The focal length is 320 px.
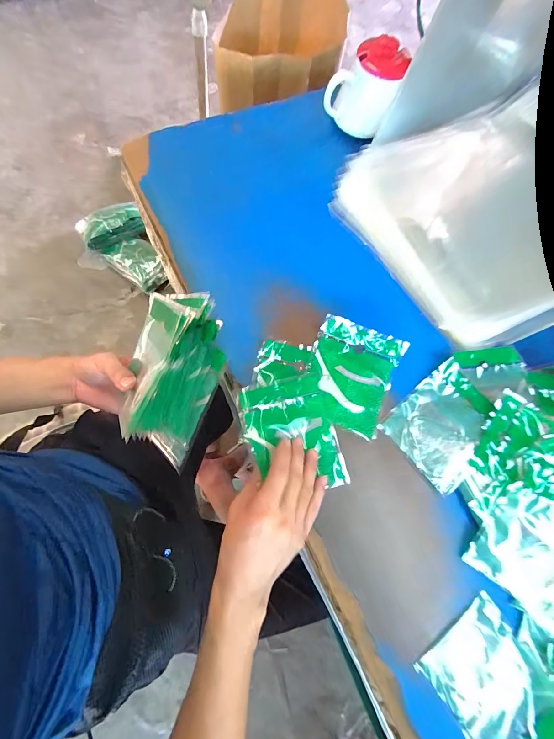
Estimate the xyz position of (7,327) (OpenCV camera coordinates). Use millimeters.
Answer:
(-1023, -157, 1094)

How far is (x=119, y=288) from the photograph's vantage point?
1.193 meters

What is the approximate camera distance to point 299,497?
33.0 centimetres

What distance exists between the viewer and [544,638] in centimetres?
36.9

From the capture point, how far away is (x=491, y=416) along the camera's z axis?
0.413 m

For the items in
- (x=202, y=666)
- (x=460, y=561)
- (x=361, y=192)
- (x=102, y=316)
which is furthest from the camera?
(x=102, y=316)

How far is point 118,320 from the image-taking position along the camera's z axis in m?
1.197

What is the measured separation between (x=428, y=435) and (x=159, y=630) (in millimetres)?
430

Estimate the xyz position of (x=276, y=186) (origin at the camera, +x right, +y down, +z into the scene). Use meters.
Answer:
(-0.008, -0.316, 0.552)

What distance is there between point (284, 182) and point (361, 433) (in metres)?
0.438

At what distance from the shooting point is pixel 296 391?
1.301 feet

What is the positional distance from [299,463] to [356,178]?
0.432 m

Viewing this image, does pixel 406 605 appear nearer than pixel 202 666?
No

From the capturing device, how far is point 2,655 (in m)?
0.232

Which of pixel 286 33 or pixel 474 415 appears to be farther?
pixel 286 33

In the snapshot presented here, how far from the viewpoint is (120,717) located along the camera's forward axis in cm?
82.1

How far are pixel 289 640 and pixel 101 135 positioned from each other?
2.095m

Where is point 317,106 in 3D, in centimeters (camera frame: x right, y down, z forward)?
(6.0, -43.1, 53.1)

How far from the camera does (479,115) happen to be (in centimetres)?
55.8

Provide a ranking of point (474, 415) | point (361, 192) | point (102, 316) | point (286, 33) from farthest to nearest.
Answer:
point (102, 316) → point (286, 33) → point (361, 192) → point (474, 415)

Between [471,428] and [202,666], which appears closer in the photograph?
[202,666]

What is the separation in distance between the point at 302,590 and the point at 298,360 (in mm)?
441

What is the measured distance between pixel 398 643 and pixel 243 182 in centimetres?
66.9
